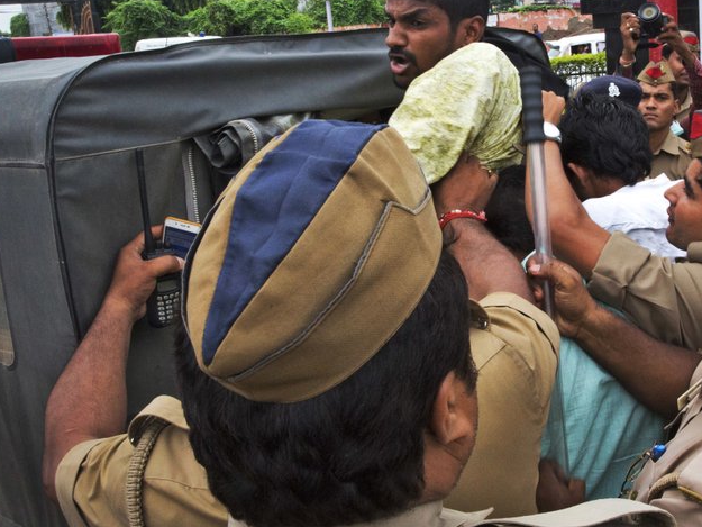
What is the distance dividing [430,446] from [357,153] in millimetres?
365

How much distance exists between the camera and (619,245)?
1.95 meters

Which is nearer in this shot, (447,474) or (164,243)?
(447,474)

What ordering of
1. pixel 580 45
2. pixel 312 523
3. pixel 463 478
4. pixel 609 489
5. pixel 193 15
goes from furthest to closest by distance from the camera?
pixel 193 15 > pixel 580 45 > pixel 609 489 > pixel 463 478 > pixel 312 523

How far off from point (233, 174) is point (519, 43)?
48.1 inches

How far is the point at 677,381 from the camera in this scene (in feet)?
5.91

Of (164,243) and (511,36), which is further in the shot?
(511,36)

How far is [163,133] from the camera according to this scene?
1978mm

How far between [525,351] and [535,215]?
430 mm

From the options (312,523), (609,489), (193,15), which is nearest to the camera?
(312,523)

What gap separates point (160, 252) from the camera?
77.2 inches

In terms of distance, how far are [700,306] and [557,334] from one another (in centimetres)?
54

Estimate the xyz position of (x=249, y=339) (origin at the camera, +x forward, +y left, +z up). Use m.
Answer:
(0.91, 0.11, -0.08)

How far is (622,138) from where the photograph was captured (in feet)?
7.54

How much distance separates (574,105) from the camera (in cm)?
234

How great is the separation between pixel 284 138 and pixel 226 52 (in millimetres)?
1165

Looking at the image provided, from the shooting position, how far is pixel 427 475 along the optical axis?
103 cm

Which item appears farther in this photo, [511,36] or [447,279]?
[511,36]

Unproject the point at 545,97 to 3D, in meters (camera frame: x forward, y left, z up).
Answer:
(2.15, -0.49, 0.42)

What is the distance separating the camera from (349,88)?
2.38 metres

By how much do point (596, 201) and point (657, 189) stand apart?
176mm

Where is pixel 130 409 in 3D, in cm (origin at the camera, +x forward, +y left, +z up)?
(200, 50, -33)

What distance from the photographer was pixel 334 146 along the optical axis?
1.02 m
